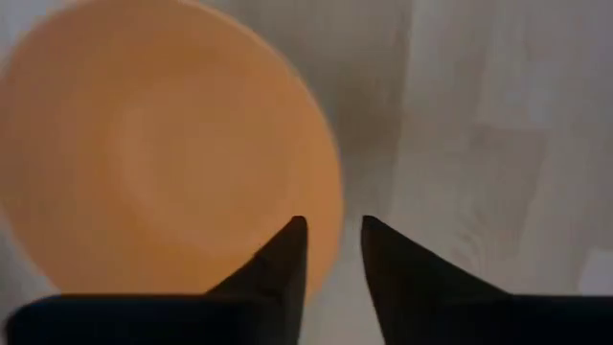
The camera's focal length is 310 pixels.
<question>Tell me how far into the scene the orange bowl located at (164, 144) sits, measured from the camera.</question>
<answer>approximately 195mm</answer>
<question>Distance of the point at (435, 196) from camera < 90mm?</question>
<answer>no</answer>
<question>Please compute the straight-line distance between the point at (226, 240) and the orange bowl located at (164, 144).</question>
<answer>approximately 74mm</answer>
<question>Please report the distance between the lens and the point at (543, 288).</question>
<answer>approximately 198mm</answer>
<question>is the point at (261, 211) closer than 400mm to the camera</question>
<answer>yes</answer>
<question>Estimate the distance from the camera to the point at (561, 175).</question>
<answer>approximately 177mm</answer>
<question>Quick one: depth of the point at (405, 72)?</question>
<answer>approximately 172mm</answer>
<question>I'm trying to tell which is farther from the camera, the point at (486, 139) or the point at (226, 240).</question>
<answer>the point at (226, 240)</answer>
